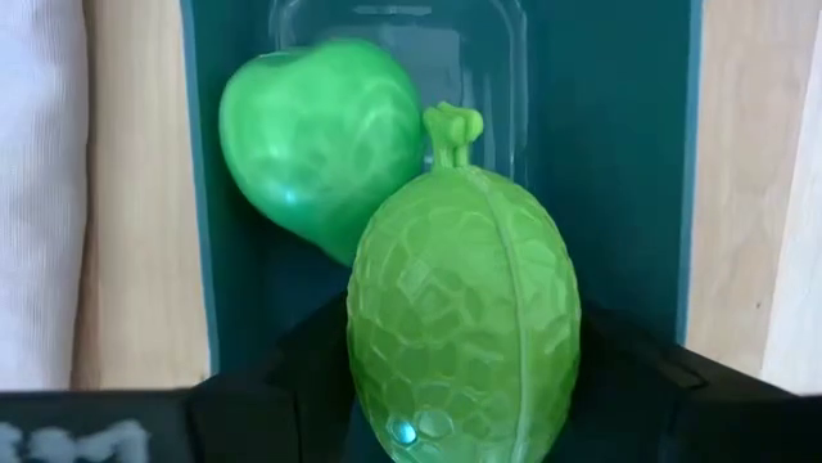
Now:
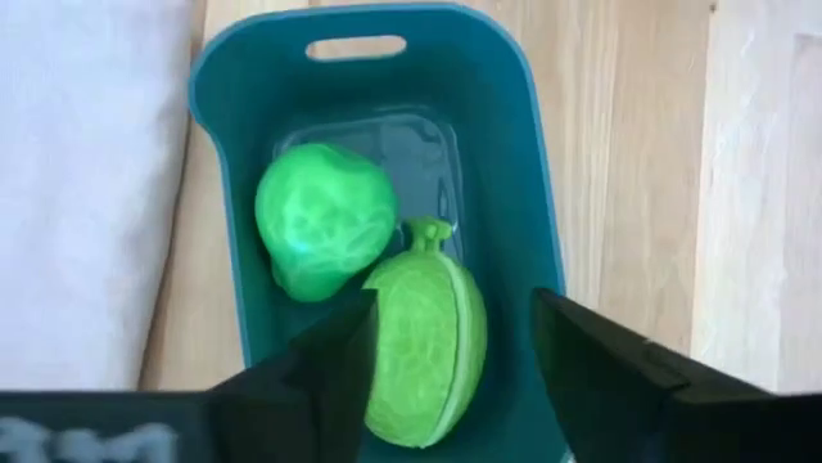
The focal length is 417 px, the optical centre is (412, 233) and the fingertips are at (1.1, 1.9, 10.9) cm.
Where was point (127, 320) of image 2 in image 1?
[39, 313]
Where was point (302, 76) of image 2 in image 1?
out of view
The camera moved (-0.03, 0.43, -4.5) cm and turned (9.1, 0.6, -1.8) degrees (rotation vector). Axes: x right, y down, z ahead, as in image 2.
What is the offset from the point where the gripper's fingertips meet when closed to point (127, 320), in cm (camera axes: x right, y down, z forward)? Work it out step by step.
In image 1: (39, 313)
Lens distortion: small
With the camera's turn undone = (39, 313) rotated by (-9.1, -0.6, 1.8) degrees = (11, 373)
Shift in x = 11 - 127 = -116 px
Pixels from centre = 11 - 412 = -401 px
Depth = (focal length * move right - pixels from centre * move ahead) / shift = (417 * (-0.03) - (-401) * (-4.5)) / (-116) = (-12.51 - 1804.5) / (-116) = -1817.01 / (-116) = 15.7 cm
Right of the camera = (x - centre x) * depth / focal length = (127 - 412) * 15.7 / 417 = -10.7 cm
Down from the camera = (y - centre y) * depth / focal length = (320 - 233) * 15.7 / 417 = 3.3 cm
From the fingertips = (right, down, depth) - fingertips = (-10.7, 3.3, 15.7) - (1.1, 1.9, 10.9) = (-11.8, 1.4, 4.8) cm
Would closing now pinch that exact spot? no
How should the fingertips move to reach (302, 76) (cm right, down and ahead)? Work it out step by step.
In image 1: out of view, so can't triangulate
Depth ≈ 14.7 cm
Right of the camera = (x - centre x) * depth / focal length = (302 - 412) * 14.7 / 417 = -3.9 cm
Down from the camera = (y - centre y) * depth / focal length = (76 - 233) * 14.7 / 417 = -5.5 cm
From the fingertips = (right, down, depth) - fingertips = (-3.9, -5.5, 14.7) - (1.1, 1.9, 10.9) = (-5.0, -7.4, 3.8) cm
Would closing now pinch that exact spot? no
